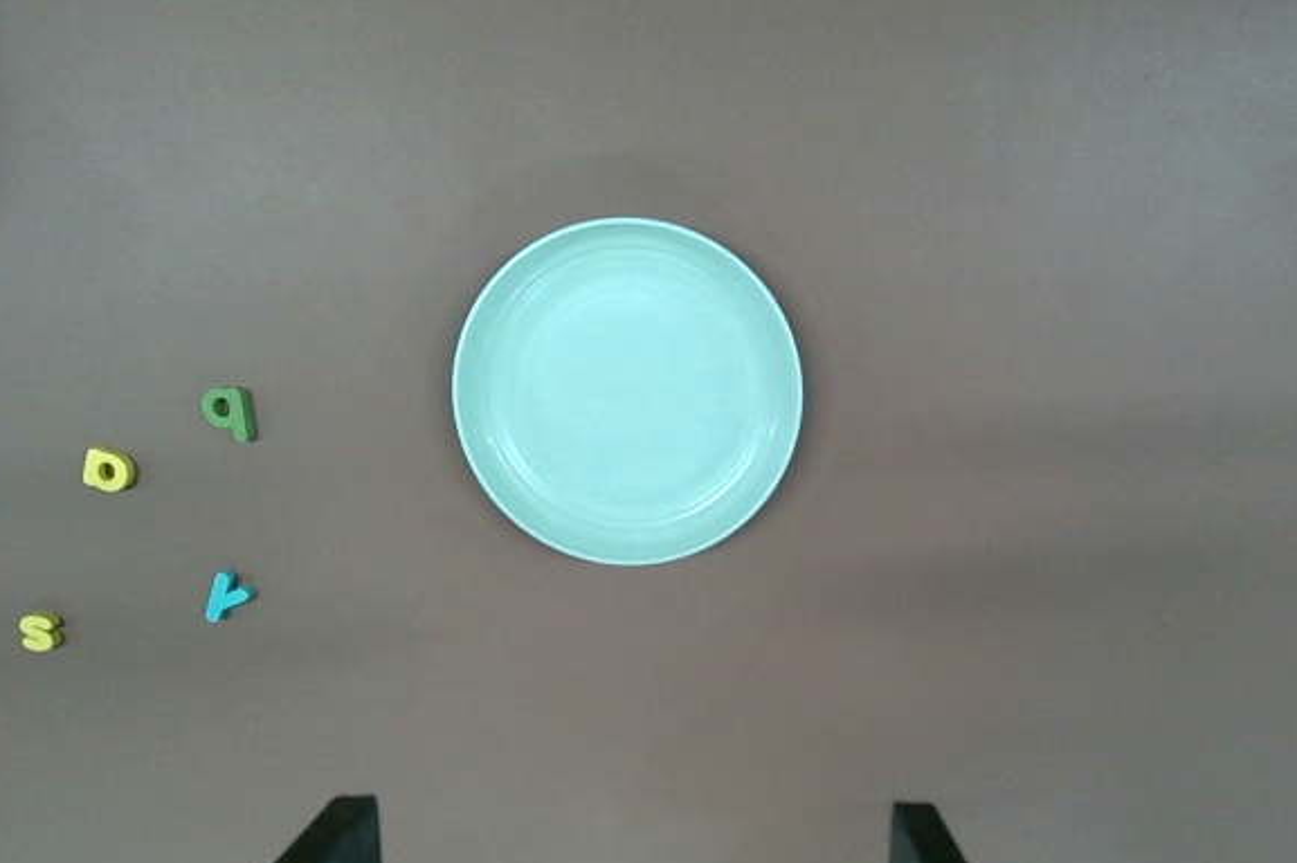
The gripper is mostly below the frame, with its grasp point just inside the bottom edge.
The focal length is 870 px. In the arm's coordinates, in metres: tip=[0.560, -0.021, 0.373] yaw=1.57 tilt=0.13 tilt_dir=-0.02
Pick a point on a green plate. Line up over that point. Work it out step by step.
Green plate: at (630, 392)
Where the gripper would land: (676, 456)
Gap right in the image ≈ -0.026 m
Gap up in the image ≈ 0.039 m
Image right, in the arm's axes = (cos(yaw), sin(yaw)) = (cos(1.57), sin(1.57)) = (0.001, 1.000)
Image up, in the arm's axes = (-sin(yaw), cos(yaw)) = (-1.000, 0.001)
Move = gap right × image right + gap up × image up = -0.026 × (0.001, 1.000) + 0.039 × (-1.000, 0.001) = (-0.039, -0.026) m
New position = tip + move = (0.560, -0.021) + (-0.039, -0.026) = (0.521, -0.047) m
Distance to move = √((-0.039)² + (-0.026)²) = 0.047 m
Already lined up (within 0.02 m)? 0.047 ≥ 0.02, so no
